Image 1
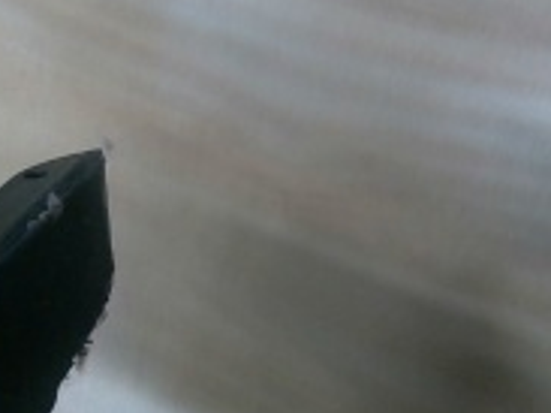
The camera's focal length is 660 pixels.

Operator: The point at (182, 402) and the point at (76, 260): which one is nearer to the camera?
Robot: point at (76, 260)
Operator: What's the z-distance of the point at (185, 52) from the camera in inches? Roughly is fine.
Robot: 5
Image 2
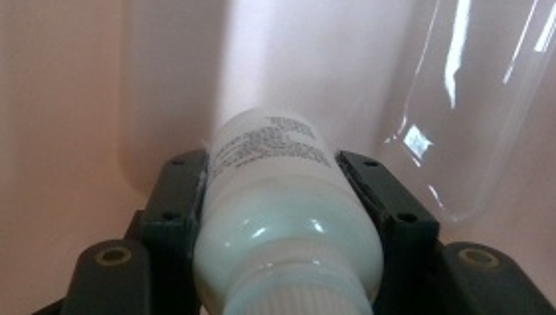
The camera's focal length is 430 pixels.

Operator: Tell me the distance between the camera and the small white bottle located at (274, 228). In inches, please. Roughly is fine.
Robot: 3
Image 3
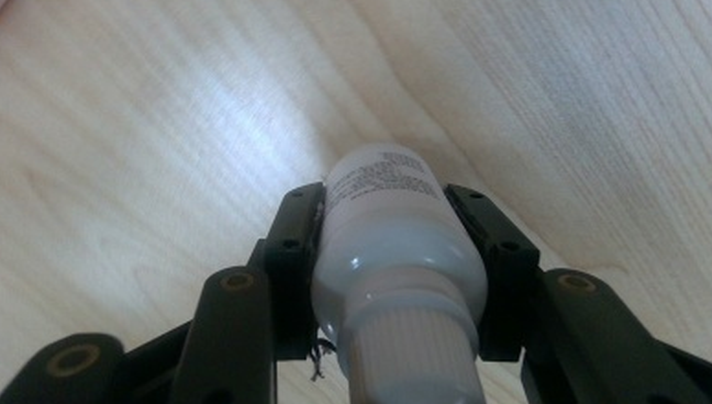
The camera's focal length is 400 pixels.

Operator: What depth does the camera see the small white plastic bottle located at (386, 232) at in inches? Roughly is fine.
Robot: 3
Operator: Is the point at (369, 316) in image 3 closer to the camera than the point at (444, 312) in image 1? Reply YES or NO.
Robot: YES
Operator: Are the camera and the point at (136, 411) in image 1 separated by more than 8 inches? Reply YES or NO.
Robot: NO
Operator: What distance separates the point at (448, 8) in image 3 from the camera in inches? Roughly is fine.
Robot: 4
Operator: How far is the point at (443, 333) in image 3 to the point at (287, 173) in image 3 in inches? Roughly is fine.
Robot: 3
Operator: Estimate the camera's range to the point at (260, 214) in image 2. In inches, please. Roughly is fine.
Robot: 3
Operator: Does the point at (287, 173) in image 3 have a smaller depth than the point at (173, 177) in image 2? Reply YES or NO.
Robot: NO
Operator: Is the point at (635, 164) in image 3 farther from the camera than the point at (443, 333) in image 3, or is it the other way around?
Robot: point at (635, 164) in image 3
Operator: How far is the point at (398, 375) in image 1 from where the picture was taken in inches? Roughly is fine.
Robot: 5
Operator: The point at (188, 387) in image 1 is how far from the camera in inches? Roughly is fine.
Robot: 5
